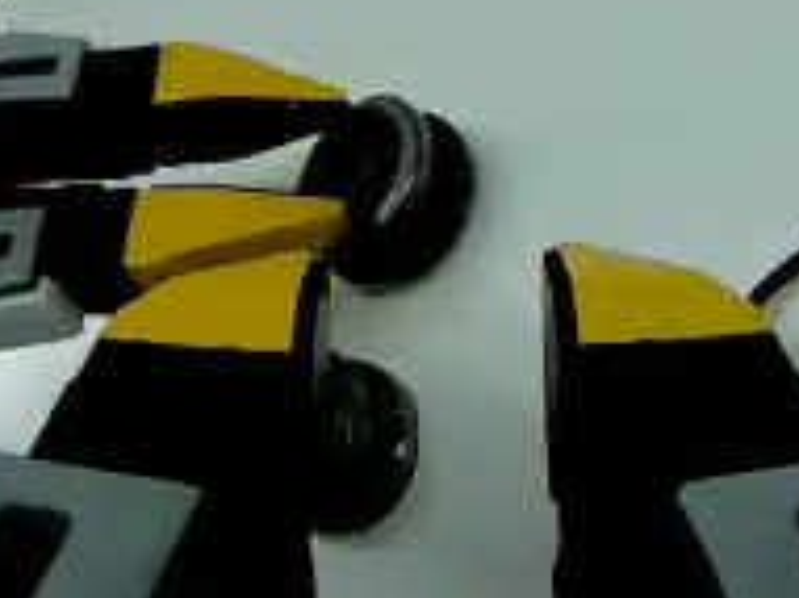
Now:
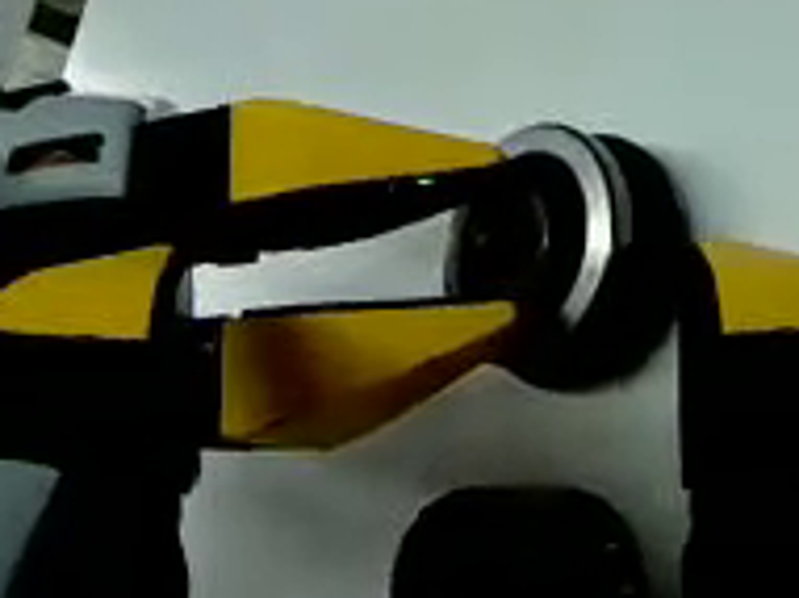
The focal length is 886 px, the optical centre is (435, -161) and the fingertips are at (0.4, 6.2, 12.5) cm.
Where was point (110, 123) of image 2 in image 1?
[64, 50]
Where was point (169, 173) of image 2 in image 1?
[112, 103]
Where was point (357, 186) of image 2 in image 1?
[245, 100]
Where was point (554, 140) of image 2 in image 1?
[388, 105]
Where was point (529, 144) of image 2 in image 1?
[370, 103]
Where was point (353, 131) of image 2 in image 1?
[250, 70]
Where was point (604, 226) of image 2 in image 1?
[411, 168]
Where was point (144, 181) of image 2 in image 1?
[87, 90]
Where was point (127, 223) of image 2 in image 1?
[75, 120]
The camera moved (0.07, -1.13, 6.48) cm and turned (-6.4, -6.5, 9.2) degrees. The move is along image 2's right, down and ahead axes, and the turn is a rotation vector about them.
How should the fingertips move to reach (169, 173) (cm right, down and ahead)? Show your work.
Match in image 1: (112, 103)
Lens distortion: large, but it has little effect on this depth
Corrected for the turn = (112, 103) rotated by (6.4, 6.5, -9.2) degrees = (264, 29)
Disparity in y = 29 - 173 = -144 px
Pixels from centre = 29 - (-161) = 190 px
Depth = (focal length × move down - pixels from centre × move ahead) / disparity = (886 × (-1.13) - 190 × 6.48) / (-144) = (-1001.18 - 1231.2) / (-144) = -2232.38 / (-144) = 15.5 cm
Right of the camera ≈ -5.1 cm
Down from the camera ≈ 6.4 cm
Offset = (right, down, depth) - fingertips = (-5.1, 6.4, 15.5) - (0.4, 6.2, 12.5) = (-5.5, 0.2, 3.0) cm
Between the fingers? no
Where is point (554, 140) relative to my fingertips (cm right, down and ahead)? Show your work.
Match in image 1: (388, 105)
Lens distortion: small
Corrected for the turn = (388, 105) rotated by (6.4, 6.5, -9.2) degrees = (523, -3)
Disparity in y = -3 - 140 = -143 px
Pixels from centre = -3 - (-161) = 158 px
Depth = (focal length × move down - pixels from centre × move ahead) / disparity = (886 × (-1.13) - 158 × 6.48) / (-143) = (-1001.18 - 1023.84) / (-143) = -2025.02 / (-143) = 14.2 cm
Right of the camera ≈ 2.0 cm
Down from the camera ≈ 5.0 cm
Offset = (right, down, depth) - fingertips = (2.0, 5.0, 14.2) - (0.4, 6.2, 12.5) = (1.6, -1.2, 1.7) cm
Between the fingers? no
